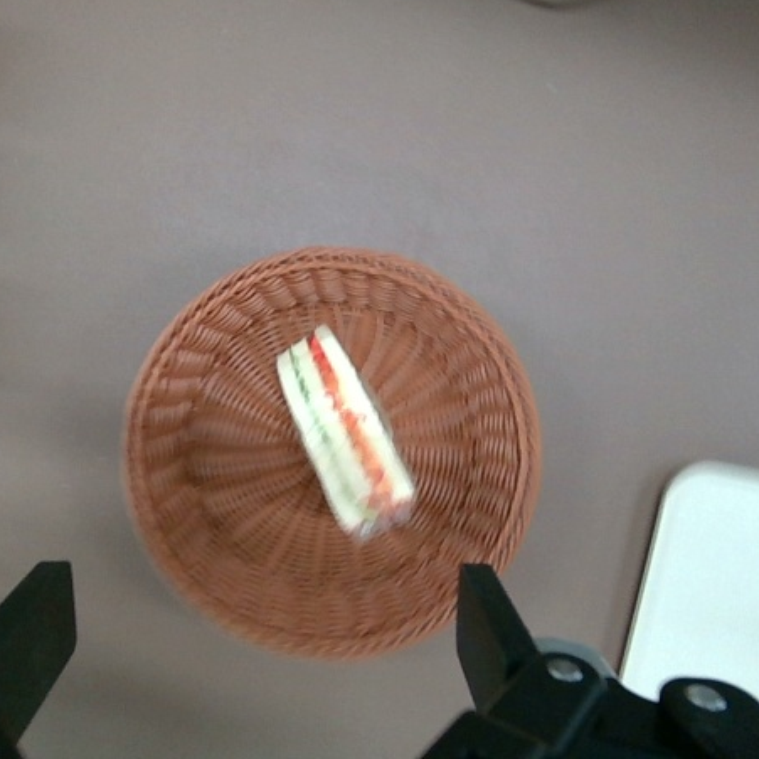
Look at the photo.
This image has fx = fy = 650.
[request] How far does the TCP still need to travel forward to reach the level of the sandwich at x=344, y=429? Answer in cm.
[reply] Approx. 24.2 cm
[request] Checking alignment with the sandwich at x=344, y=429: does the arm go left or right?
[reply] Right
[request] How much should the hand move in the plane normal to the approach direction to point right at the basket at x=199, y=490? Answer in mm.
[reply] 78 mm left; 100 mm down
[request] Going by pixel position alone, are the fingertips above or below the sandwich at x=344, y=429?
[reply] Below
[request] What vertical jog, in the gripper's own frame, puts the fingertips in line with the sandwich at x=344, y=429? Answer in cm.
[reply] 2.9 cm down
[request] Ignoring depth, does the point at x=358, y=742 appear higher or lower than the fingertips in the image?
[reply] Lower
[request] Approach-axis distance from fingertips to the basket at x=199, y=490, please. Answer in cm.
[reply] Approx. 32.5 cm
